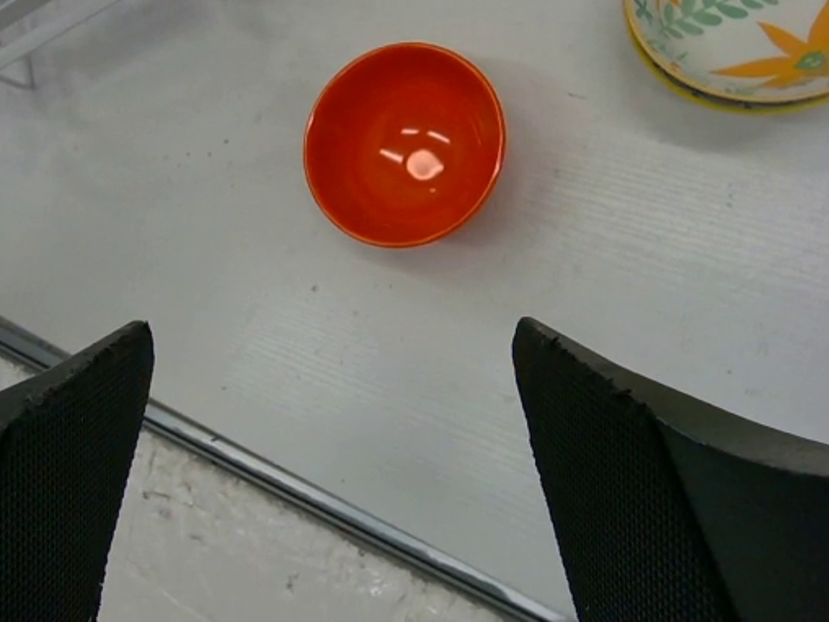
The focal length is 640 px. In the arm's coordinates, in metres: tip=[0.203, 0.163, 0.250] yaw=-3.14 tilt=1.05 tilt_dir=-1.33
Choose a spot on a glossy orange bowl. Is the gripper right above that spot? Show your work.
Glossy orange bowl: at (403, 136)
Spot straight below the gripper: (495, 319)
Offset right in the picture ~ -0.042 m
Offset up in the picture ~ 0.102 m
Picture right, in the arm's axes = (cos(yaw), sin(yaw)) = (cos(-3.14), sin(-3.14)) = (-1.000, -0.002)
Picture up, in the arm's axes = (-sin(yaw), cos(yaw)) = (0.002, -1.000)
Move = offset right * picture right + offset up * picture up = -0.042 * (-1.000, -0.002) + 0.102 * (0.002, -1.000) = (0.042, -0.102) m
Target = tip + move = (0.203, 0.163) + (0.042, -0.102) = (0.245, 0.061) m
Distance to move = sqrt(0.042**2 + (-0.102)**2) = 0.110 m
Lined up (within 0.02 m)? 0.110 >= 0.02, so no
